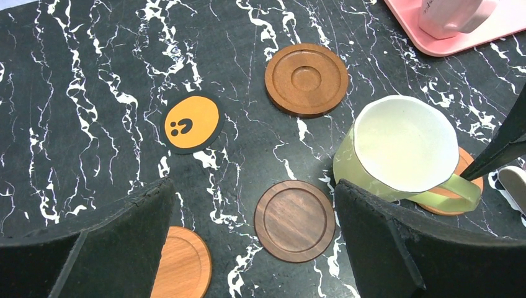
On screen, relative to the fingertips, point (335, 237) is lower.
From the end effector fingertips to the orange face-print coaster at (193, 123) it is 217 millimetres.
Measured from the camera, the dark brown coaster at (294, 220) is 296 millimetres away.
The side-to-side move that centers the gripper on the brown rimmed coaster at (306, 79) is 67 millimetres to the right.
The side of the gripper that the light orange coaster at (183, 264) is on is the left.
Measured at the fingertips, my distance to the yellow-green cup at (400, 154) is 129 millimetres.
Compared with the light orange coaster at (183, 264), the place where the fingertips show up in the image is higher.
